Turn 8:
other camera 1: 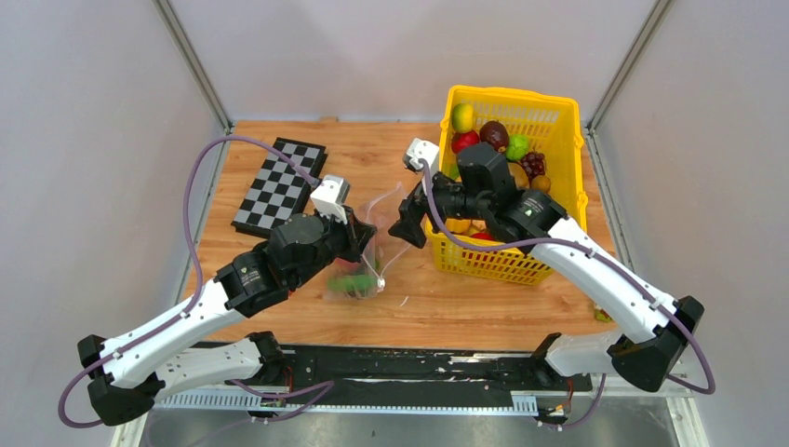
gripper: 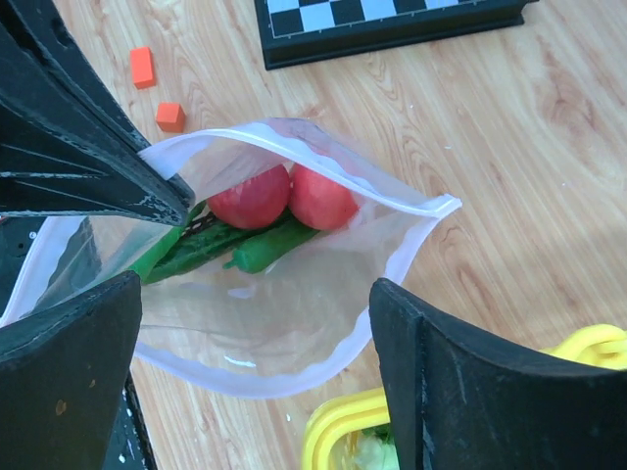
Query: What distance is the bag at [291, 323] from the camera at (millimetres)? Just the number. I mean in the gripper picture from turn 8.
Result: 417
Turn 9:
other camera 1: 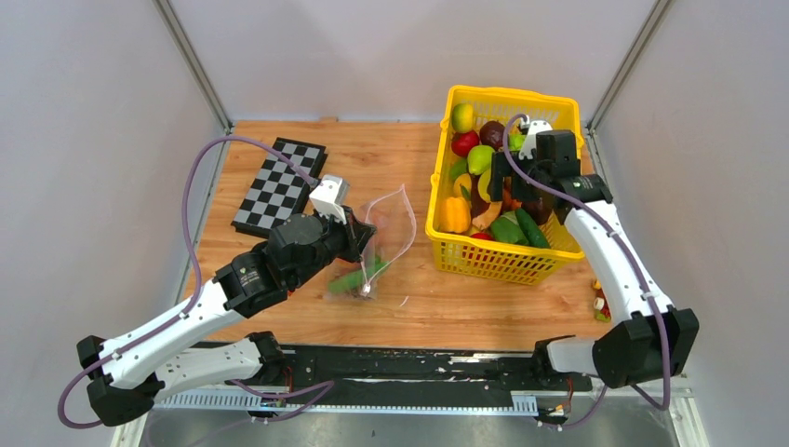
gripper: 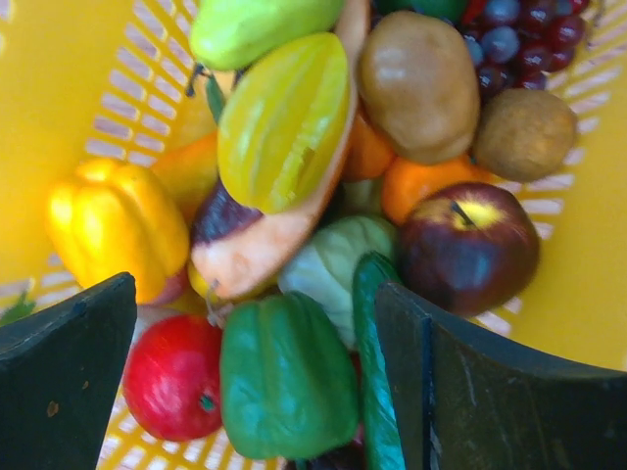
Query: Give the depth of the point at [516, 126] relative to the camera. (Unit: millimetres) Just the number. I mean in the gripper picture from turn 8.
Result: 494
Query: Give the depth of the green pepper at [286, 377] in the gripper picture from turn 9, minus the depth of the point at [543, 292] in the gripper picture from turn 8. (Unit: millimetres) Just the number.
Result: -232
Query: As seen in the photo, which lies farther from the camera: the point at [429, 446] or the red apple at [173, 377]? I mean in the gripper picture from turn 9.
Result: red apple at [173, 377]
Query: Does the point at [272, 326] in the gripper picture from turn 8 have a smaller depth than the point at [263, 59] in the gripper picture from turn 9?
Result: no
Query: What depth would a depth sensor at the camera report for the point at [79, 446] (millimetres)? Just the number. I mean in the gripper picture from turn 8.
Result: 98
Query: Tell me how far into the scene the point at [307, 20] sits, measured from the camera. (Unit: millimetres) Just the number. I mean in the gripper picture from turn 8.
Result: 486
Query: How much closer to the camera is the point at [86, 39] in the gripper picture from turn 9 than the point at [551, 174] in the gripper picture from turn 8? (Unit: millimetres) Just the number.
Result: 265
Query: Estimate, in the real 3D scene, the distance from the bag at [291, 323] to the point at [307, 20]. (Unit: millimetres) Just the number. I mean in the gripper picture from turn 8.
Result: 345
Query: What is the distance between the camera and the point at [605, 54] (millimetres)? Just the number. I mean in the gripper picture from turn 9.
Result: 252
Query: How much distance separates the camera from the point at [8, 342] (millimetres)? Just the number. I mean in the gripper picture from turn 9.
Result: 80
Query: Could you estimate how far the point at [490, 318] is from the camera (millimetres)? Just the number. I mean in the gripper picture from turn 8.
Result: 438
